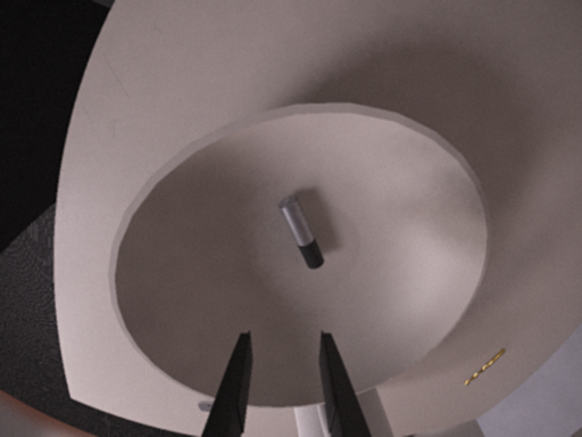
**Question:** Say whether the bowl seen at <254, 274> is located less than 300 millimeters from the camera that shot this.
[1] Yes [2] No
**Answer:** [1]

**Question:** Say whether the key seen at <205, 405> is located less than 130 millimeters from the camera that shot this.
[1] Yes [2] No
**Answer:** [2]

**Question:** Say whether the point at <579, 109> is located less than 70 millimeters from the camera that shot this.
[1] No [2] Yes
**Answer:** [1]

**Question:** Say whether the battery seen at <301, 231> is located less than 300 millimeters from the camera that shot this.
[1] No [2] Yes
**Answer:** [2]

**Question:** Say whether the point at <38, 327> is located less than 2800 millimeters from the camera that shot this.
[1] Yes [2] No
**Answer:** [1]

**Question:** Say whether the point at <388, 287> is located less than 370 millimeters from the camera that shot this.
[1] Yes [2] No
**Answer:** [1]

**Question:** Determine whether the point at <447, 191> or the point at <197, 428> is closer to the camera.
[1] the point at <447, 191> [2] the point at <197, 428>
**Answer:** [1]

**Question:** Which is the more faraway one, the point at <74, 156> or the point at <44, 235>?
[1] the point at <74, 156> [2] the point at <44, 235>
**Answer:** [2]

